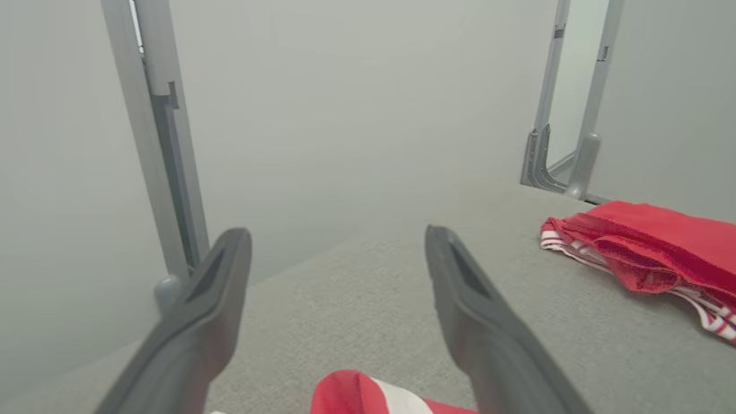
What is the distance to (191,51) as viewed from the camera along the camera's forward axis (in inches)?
21.05

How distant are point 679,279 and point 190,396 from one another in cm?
37.9

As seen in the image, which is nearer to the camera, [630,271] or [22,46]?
[630,271]

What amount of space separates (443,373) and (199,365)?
0.249 meters

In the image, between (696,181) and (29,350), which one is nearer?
(29,350)

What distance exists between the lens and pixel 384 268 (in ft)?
1.368

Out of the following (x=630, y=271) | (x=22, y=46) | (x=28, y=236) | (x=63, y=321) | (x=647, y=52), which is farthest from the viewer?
(x=647, y=52)

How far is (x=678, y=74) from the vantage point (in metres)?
0.897

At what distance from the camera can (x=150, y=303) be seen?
0.613 meters

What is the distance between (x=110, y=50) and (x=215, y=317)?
1.658 ft

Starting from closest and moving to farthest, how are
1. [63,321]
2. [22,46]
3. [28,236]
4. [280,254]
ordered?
[22,46] → [28,236] → [63,321] → [280,254]

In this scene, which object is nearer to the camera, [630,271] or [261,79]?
[630,271]

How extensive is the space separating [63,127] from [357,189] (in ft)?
1.574

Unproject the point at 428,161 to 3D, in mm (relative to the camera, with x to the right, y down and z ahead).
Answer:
(124, -93, 931)

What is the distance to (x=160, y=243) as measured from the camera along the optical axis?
596 millimetres

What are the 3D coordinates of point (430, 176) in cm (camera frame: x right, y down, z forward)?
(13.0, -6.3, 95.4)

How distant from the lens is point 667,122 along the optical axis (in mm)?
942

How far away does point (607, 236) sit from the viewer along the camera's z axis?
387 mm

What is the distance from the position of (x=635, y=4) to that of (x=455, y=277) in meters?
1.067

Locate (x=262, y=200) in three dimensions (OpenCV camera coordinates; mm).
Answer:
(-164, -8, 692)

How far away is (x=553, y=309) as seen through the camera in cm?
35.4

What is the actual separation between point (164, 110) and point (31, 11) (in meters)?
0.172

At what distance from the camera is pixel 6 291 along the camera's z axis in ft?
1.557
